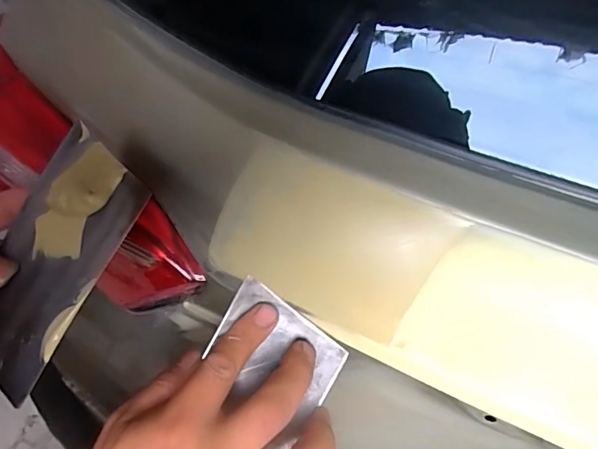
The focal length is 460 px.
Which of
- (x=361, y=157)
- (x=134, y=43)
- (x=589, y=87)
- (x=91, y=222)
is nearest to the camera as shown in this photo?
(x=91, y=222)

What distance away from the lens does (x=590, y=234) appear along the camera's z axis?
0.761 ft

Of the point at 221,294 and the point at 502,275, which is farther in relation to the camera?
the point at 221,294

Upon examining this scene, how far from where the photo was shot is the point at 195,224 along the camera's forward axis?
28.7cm

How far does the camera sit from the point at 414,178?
0.246 m

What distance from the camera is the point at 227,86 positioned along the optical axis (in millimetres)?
278

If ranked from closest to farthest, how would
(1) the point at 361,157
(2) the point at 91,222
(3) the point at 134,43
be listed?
(2) the point at 91,222 < (1) the point at 361,157 < (3) the point at 134,43

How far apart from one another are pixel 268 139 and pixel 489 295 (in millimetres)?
141

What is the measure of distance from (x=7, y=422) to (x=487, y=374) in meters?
1.447

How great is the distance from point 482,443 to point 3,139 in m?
0.423

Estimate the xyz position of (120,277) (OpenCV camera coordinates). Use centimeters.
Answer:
(-13.6, 4.0, 33.2)

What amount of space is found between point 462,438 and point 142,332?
26.7cm

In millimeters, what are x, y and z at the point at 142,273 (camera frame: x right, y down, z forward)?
(-112, 35, 315)

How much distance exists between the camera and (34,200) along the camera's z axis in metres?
0.241

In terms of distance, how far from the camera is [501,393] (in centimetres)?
25.3

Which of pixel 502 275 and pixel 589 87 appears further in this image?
pixel 589 87

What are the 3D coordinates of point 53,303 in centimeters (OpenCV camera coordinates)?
(-12.6, 4.1, 22.2)

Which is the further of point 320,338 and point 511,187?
point 320,338

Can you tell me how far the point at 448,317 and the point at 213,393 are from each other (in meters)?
0.129

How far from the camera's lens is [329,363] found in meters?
0.277

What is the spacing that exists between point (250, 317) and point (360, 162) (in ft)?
0.356

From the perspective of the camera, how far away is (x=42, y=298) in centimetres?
22.6

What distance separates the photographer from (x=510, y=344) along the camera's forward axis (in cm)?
24.2
